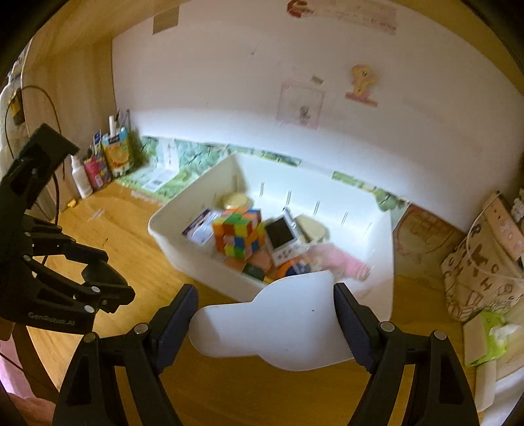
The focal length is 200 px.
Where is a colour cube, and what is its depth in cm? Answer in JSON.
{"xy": [239, 231], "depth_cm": 26.7}
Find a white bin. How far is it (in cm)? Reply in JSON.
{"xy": [359, 228], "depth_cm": 36.8}
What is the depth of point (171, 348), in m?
0.07
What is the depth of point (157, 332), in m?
0.07
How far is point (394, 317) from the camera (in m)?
0.25
